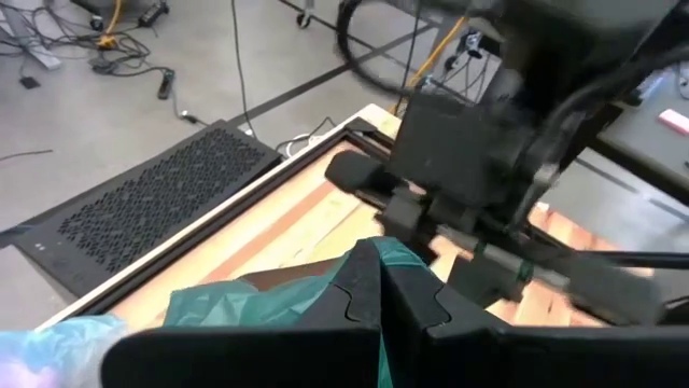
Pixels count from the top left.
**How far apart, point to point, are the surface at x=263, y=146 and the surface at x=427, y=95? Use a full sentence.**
The segment joining the surface at x=263, y=146 and the surface at x=427, y=95 has a length of 96.8 cm.

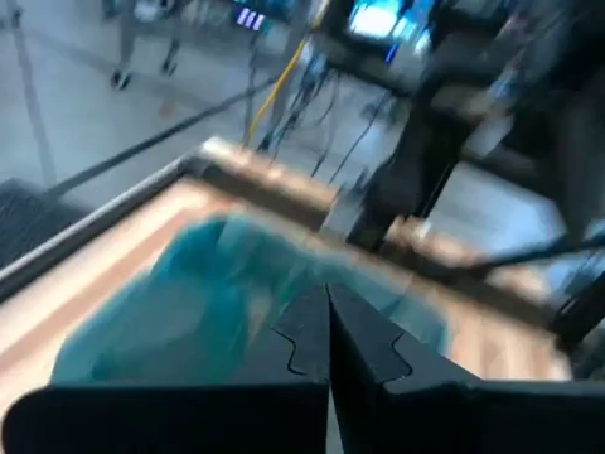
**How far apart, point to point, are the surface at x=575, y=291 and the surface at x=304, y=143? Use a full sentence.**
The segment joining the surface at x=575, y=291 and the surface at x=304, y=143 has a length of 221.6 cm.

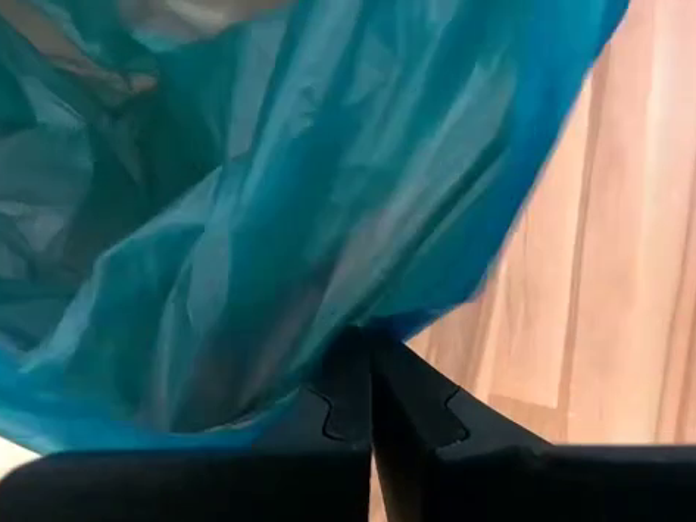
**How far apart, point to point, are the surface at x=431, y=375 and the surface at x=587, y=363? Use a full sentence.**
The segment joining the surface at x=431, y=375 and the surface at x=587, y=363 has a length of 28.6 cm.

